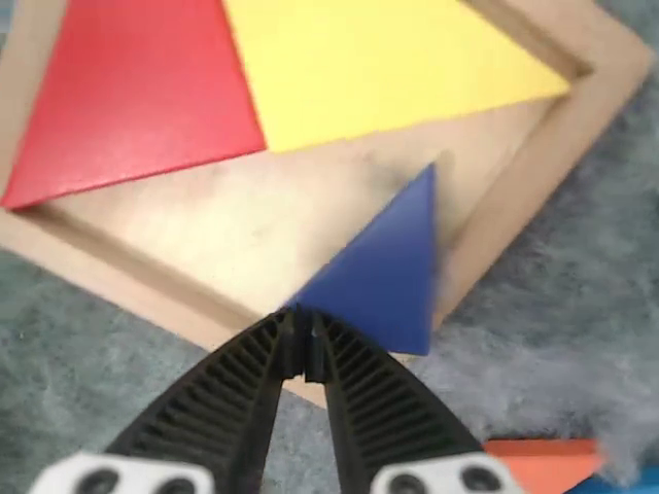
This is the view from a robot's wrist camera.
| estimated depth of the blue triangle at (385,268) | 12 centimetres |
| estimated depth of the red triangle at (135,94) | 11 centimetres |
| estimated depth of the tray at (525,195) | 12 centimetres |
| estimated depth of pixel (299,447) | 17 centimetres |
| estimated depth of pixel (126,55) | 11 centimetres |
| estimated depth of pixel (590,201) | 13 centimetres |
